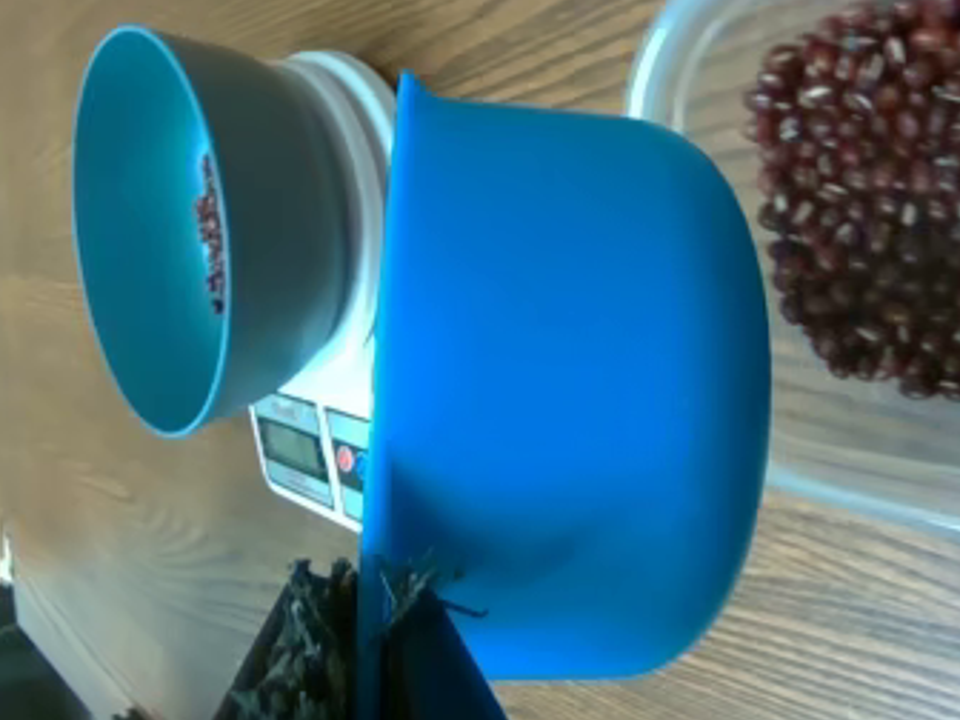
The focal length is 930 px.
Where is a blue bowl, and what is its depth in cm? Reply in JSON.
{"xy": [255, 344], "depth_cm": 33.7}
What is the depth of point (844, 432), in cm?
25.5
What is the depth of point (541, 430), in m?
0.098
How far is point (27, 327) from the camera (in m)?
0.936
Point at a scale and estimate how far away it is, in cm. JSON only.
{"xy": [312, 421], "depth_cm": 45.1}
